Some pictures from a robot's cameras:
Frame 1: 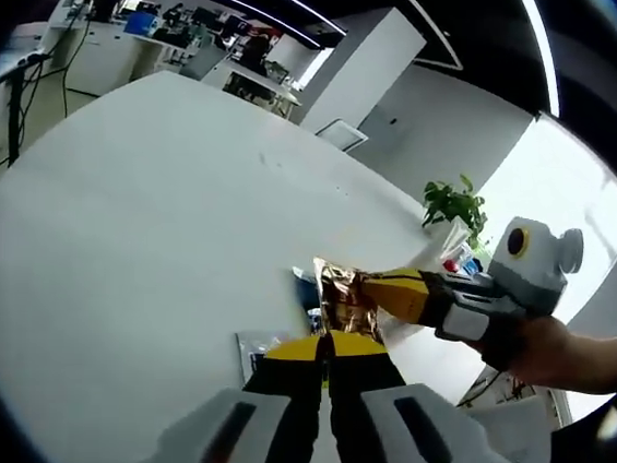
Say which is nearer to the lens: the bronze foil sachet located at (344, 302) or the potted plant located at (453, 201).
the bronze foil sachet
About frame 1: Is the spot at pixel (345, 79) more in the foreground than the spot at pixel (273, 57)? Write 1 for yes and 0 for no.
1
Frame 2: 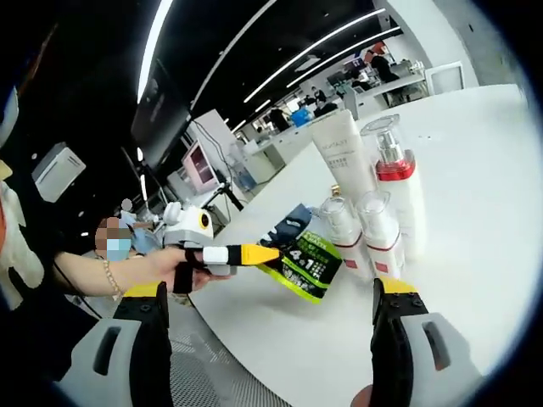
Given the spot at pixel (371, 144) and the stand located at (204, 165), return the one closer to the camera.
the spot at pixel (371, 144)
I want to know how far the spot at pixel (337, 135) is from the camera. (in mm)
~155 mm
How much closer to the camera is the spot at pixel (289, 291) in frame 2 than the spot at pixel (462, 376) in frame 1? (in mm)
68 mm
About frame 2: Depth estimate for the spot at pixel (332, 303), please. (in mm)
~194 mm
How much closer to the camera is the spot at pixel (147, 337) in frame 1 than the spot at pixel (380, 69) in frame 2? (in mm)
2244 mm
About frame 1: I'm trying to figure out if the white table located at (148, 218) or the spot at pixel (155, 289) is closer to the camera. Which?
the spot at pixel (155, 289)
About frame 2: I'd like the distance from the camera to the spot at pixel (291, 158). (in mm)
~3033 mm
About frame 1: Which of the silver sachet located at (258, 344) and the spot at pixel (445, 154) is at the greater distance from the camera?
the spot at pixel (445, 154)
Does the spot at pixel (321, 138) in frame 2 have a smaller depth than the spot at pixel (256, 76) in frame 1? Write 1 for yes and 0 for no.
1
